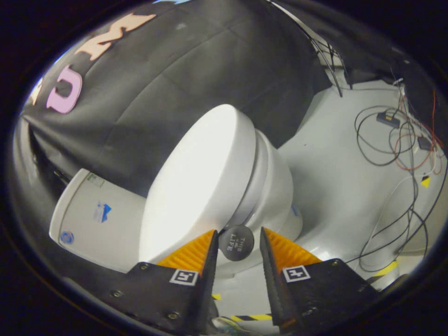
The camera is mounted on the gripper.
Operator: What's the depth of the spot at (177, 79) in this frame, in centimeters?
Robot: ~49.0 cm.
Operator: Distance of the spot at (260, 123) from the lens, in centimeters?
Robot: ~66.8 cm.
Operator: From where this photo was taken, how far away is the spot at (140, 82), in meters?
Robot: ~0.460 m.
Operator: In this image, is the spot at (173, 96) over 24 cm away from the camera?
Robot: Yes.
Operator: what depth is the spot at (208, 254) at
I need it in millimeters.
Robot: ~93 mm.
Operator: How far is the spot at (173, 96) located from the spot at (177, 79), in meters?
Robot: ~0.083 m.
